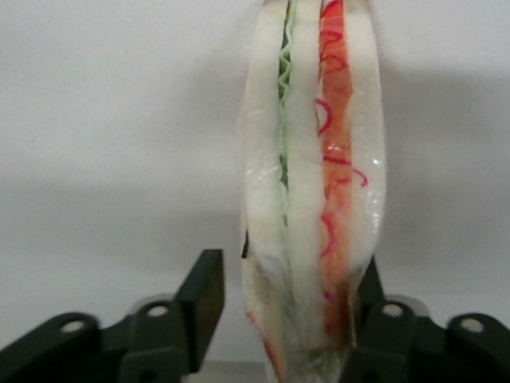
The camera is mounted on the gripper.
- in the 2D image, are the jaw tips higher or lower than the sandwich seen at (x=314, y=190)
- In the 2D image, the jaw tips appear lower than the sandwich seen at (x=314, y=190).
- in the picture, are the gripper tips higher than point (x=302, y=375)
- Yes.
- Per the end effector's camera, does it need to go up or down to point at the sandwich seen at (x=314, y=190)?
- Shift up.
